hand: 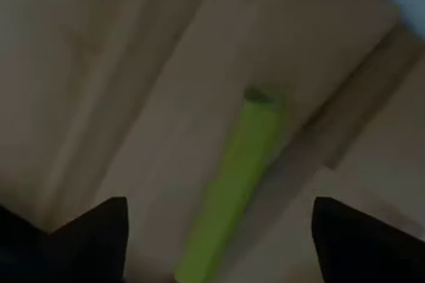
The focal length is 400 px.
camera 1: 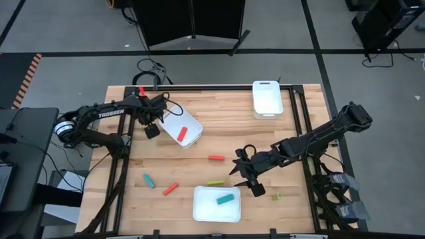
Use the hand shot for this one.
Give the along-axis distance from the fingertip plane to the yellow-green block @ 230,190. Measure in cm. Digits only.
2.9
